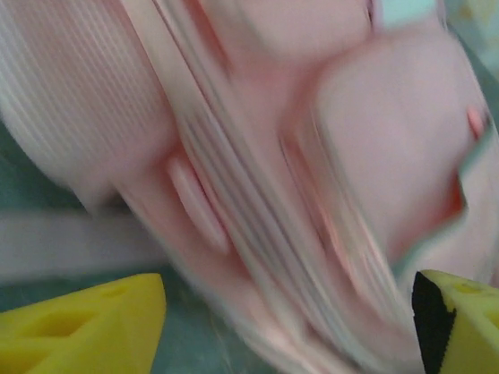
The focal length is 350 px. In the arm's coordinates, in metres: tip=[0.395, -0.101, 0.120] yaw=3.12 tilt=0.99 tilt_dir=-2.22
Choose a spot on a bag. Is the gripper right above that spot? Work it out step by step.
Bag: at (278, 101)
Spot straight below the gripper: (218, 285)
Offset right in the image ~ 0.025 m
Offset up in the image ~ 0.076 m
Image right, in the arm's axes = (cos(yaw), sin(yaw)) = (cos(3.12), sin(3.12)) = (-1.000, 0.022)
Image up, in the arm's axes = (-sin(yaw), cos(yaw)) = (-0.022, -1.000)
Move = offset right * image right + offset up * image up = 0.025 * (-1.000, 0.022) + 0.076 * (-0.022, -1.000) = (-0.027, -0.075) m
Target = tip + move = (0.395, -0.101) + (-0.027, -0.075) = (0.368, -0.176) m
Distance to move = sqrt((-0.027)**2 + (-0.075)**2) = 0.080 m
Lined up (within 0.02 m)? 0.080 >= 0.02, so no
